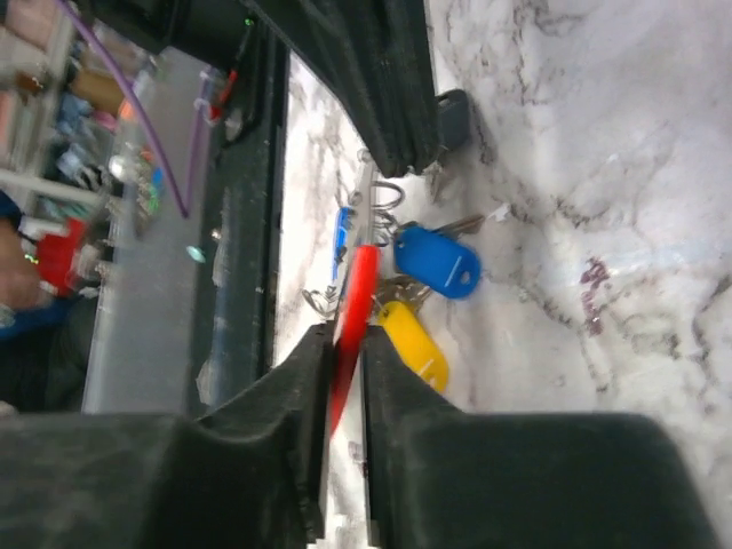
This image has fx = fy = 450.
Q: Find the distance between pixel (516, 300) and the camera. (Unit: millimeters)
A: I'd say 168 mm.
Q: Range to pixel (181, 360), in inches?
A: It's roughly 16.7 in from the lens.
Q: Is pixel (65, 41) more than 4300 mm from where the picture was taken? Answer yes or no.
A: No
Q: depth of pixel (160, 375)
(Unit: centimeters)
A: 46.5 cm, roughly.
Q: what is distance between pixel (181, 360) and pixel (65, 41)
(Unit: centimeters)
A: Estimated: 203.3 cm.
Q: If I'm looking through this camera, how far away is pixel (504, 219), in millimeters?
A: 177 mm from the camera.
